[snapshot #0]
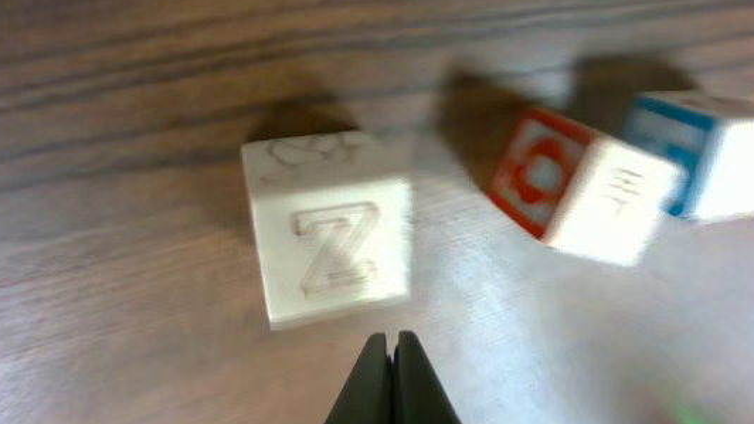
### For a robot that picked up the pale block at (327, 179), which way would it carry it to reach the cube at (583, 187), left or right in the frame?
Right

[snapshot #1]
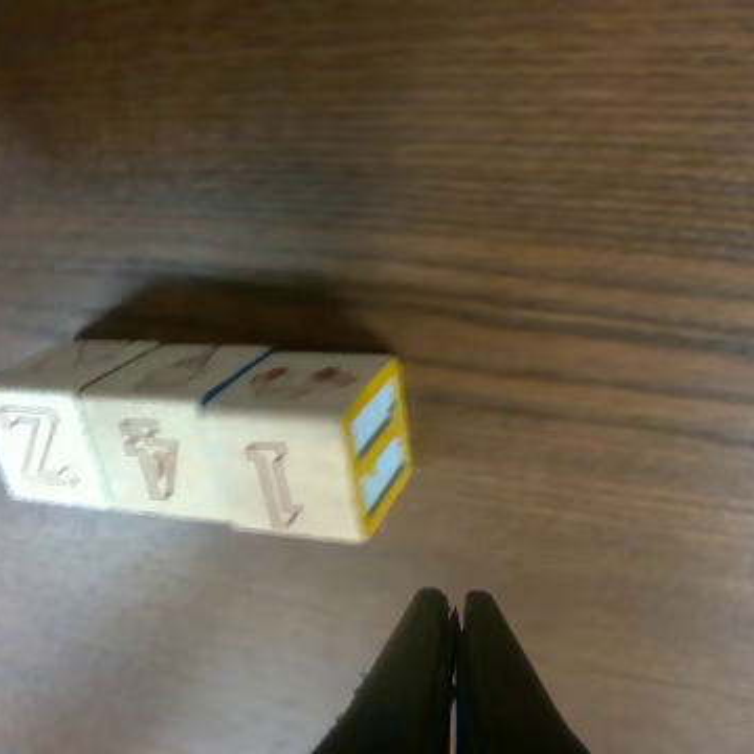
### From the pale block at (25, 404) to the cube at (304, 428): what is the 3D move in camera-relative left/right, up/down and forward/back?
6.4 centimetres to the right, 0.3 centimetres down, 1.9 centimetres back

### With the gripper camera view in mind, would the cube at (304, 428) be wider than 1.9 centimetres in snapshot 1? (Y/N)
Y

